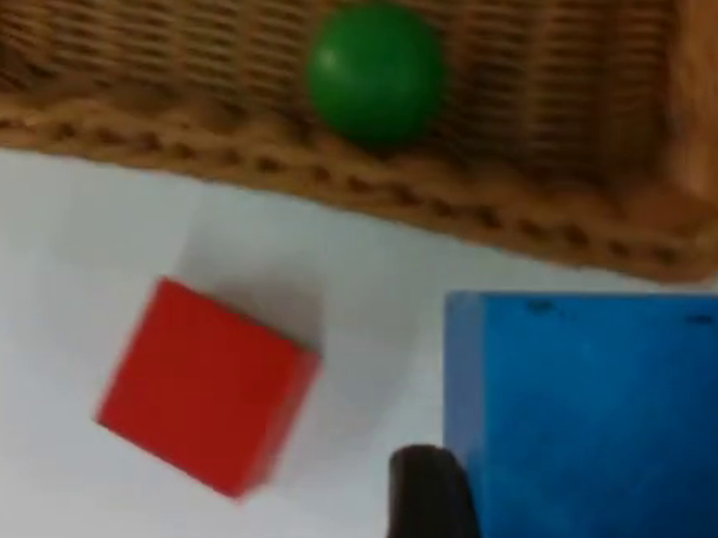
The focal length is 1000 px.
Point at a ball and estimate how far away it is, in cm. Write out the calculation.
Position in the image: (374, 72)
Edges: (354, 144), (400, 4)
Span in pixels = sqrt((400 - 354)^2 + (144 - 4)^2) = 147 px
Actual span: about 4.5 cm
Distance from the camera = focal length * actual span / span in pixels = 1000 * 4.5 / 147 = 30.6 cm
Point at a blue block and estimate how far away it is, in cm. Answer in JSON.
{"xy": [627, 450], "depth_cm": 10.1}
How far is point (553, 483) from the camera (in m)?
0.10
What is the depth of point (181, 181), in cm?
35.2
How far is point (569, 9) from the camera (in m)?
0.33
